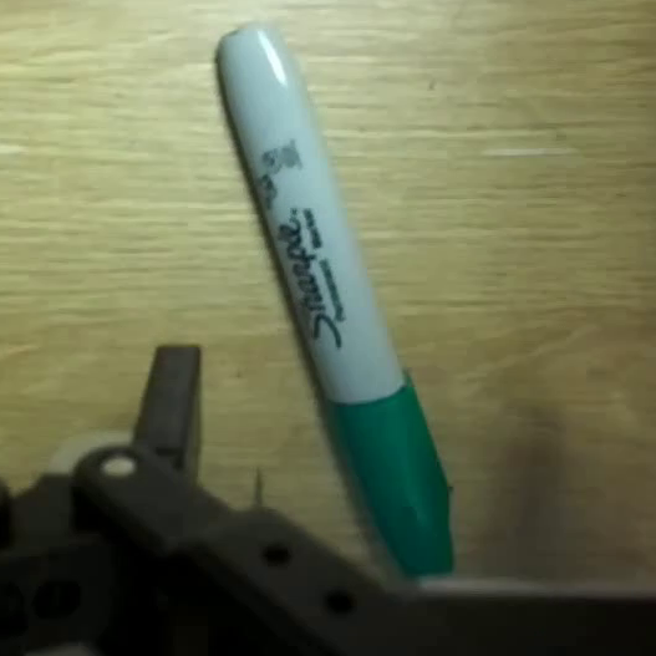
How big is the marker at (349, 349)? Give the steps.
Actual size ≈ 13.8 cm
Edges: (235, 30), (431, 575)
Size in the image = √((431 − 235)² + (575 − 30)²) = 579 px
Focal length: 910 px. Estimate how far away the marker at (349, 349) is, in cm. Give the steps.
Distance from the camera = focal length × actual size ÷ size in the image = 910 × 13.8 ÷ 579 = 21.7 cm
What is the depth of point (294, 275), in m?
0.210
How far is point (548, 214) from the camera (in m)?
0.227
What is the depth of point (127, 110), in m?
0.215
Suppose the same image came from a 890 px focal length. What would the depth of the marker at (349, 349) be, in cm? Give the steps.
Distance from the camera = focal length × actual size ÷ size in the image = 890 × 13.8 ÷ 579 = 21.2 cm
